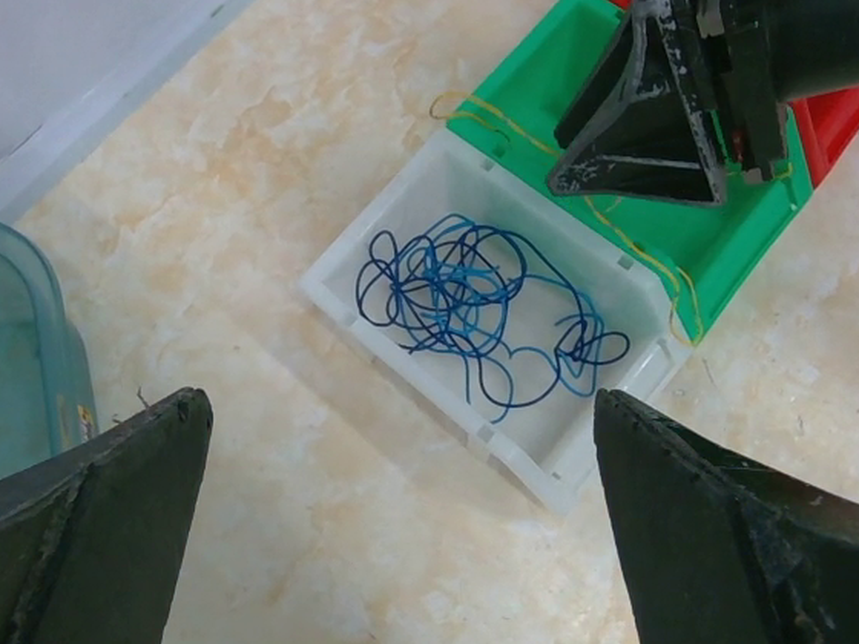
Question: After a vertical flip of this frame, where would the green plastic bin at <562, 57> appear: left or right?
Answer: right

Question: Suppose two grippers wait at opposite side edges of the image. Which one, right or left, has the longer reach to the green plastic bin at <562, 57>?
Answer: left

